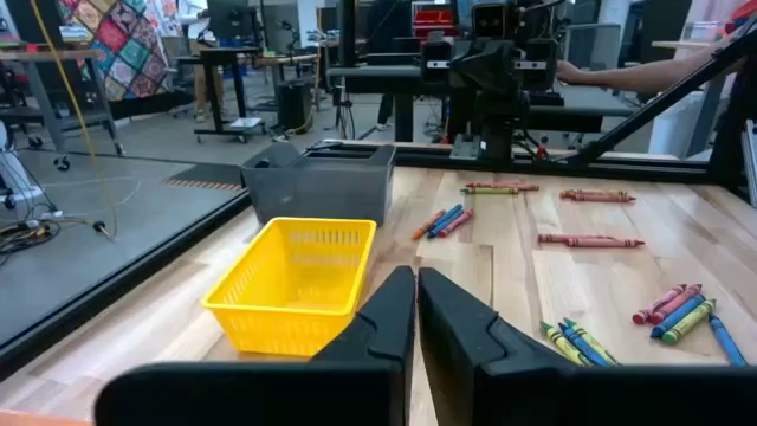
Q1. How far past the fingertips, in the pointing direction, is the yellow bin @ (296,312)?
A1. 0.132 meters

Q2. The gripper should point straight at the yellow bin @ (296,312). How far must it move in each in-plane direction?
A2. Left 0.071 meters; down 0.100 meters

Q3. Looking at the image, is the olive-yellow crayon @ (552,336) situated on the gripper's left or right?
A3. Right

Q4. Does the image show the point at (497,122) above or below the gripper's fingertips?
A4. Above

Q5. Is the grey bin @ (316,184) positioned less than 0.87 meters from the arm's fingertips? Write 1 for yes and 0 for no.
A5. 1

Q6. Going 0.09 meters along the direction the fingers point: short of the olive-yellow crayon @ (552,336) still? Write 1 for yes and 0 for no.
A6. 1

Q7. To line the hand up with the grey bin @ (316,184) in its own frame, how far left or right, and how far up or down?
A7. Left 0.094 meters; down 0.071 meters

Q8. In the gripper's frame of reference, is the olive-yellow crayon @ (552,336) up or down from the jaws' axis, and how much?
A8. Down 0.145 meters

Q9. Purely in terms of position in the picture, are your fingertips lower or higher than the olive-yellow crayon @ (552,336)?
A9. Higher

